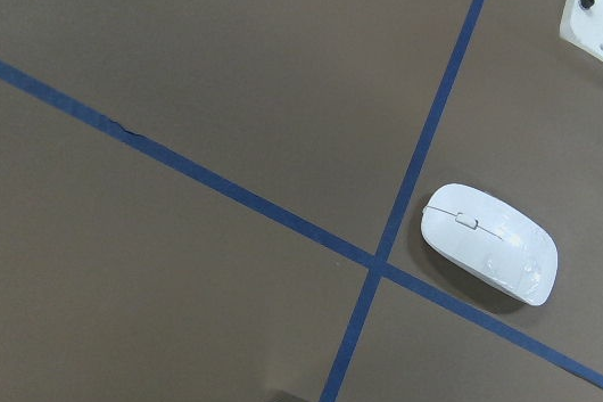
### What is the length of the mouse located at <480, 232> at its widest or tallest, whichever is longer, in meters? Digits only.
0.110

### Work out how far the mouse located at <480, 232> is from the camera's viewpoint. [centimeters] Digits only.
36.6

